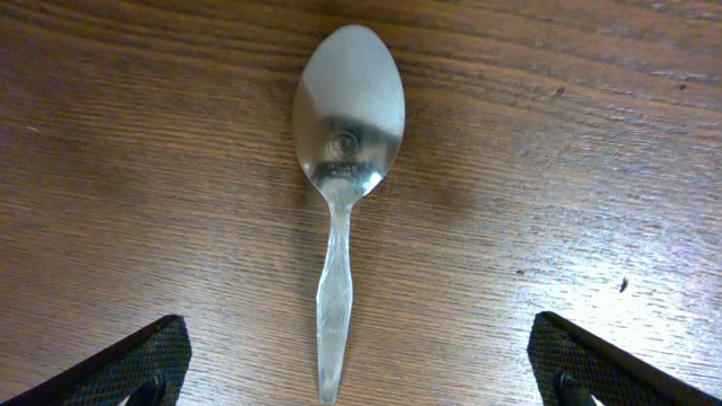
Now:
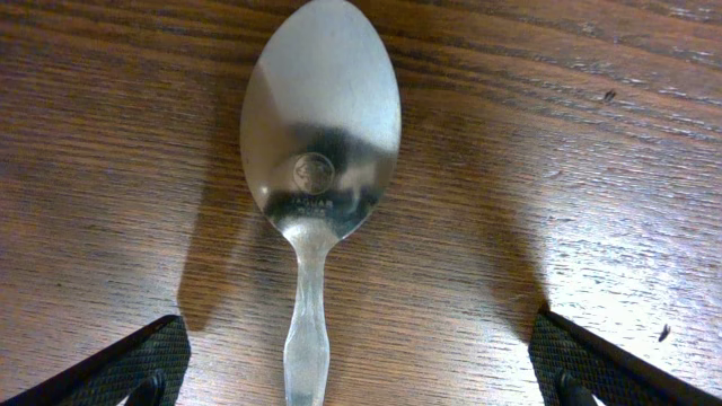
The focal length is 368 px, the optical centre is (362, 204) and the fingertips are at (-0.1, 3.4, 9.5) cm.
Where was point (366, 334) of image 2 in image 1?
[380, 285]
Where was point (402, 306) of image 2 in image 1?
[409, 261]
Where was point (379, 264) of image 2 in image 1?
[391, 226]
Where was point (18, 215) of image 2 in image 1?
[118, 188]
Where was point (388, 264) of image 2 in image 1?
[398, 226]
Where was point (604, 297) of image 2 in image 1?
[571, 253]
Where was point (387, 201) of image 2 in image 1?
[396, 174]
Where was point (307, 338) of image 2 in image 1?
[336, 280]
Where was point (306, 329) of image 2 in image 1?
[335, 272]
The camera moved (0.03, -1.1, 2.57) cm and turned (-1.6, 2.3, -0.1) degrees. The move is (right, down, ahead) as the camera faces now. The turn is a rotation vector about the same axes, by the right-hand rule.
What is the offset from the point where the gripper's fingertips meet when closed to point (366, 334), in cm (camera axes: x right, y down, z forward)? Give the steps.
In image 1: (380, 285)
Lens distortion: small
Without the rotation = (380, 285) rotated by (1.6, -2.3, 0.1) degrees = (365, 274)
Shift in y = 274 − 334 = -60 px
Pixels from centre = 274 − 204 = 70 px
Depth = (focal length × move down − pixels from centre × move ahead) ÷ shift = (368 × (-1.1) − 70 × 2.57) ÷ (-60) = (-404.8 − 179.9) ÷ (-60) = -584.7 ÷ (-60) = 9.7 cm
Right of the camera = (x − centre x) × depth ÷ focal length = (366 − 362) × 9.7 ÷ 368 = 0.1 cm
Down from the camera = (y − centre y) × depth ÷ focal length = (334 − 204) × 9.7 ÷ 368 = 3.4 cm
From the fingertips = (right, down, depth) − fingertips = (0.1, 3.4, 9.7) − (-0.1, 3.4, 9.5) = (0.2, 0.0, 0.2) cm
Between the fingers? yes
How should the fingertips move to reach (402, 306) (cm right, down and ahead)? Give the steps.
In image 1: (409, 261)
Lens distortion: small
Without the rotation = (409, 261) rotated by (1.6, -2.3, 0.1) degrees = (394, 250)
Shift in y = 250 − 306 = -56 px
Pixels from centre = 250 − 204 = 46 px
Depth = (focal length × move down − pixels from centre × move ahead) ÷ shift = (368 × (-1.1) − 46 × 2.57) ÷ (-56) = (-404.8 − 118.22) ÷ (-56) = -523.02 ÷ (-56) = 9.3 cm
Right of the camera = (x − centre x) × depth ÷ focal length = (402 − 362) × 9.3 ÷ 368 = 1.0 cm
Down from the camera = (y − centre y) × depth ÷ focal length = (306 − 204) × 9.3 ÷ 368 = 2.6 cm
From the fingertips = (right, down, depth) − fingertips = (1.0, 2.6, 9.3) − (-0.1, 3.4, 9.5) = (1.1, -0.8, -0.2) cm
Between the fingers? yes
